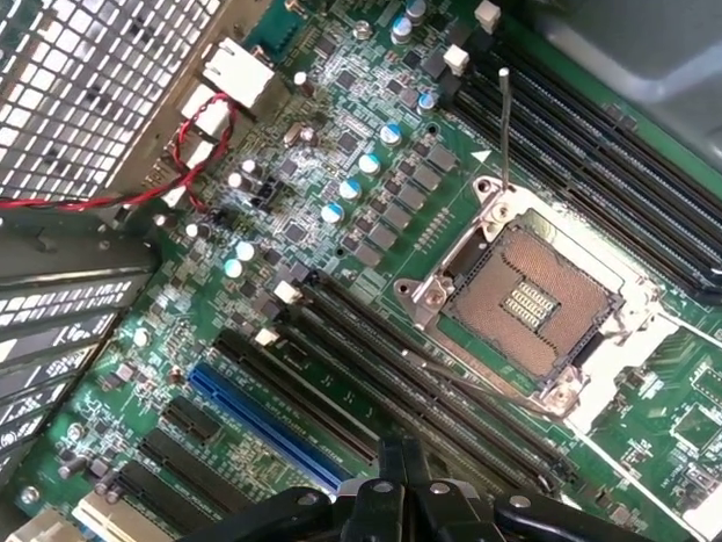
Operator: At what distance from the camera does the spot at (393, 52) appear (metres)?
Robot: approximately 0.197 m
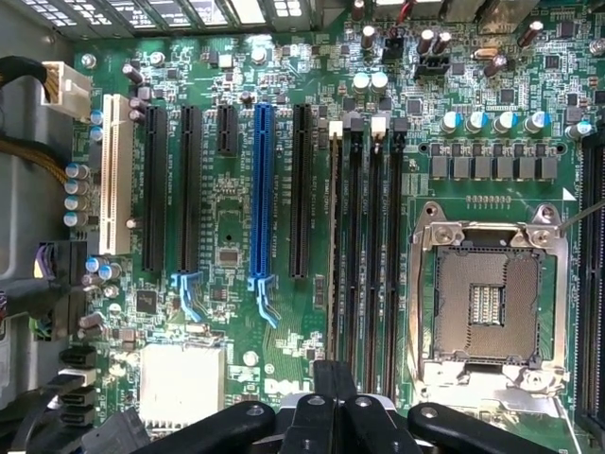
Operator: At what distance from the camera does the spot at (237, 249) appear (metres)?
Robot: approximately 0.205 m
